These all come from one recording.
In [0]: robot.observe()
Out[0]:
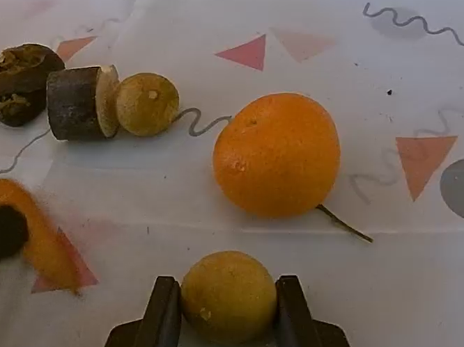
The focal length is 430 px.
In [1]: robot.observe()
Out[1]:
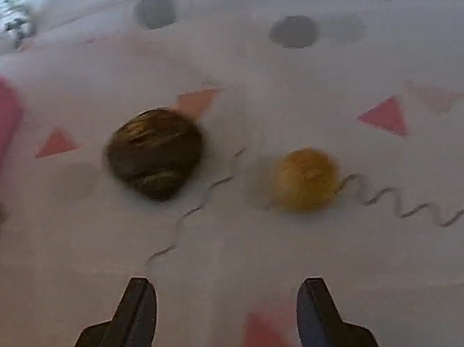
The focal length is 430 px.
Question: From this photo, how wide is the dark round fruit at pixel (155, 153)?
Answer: 0.04 m or so.

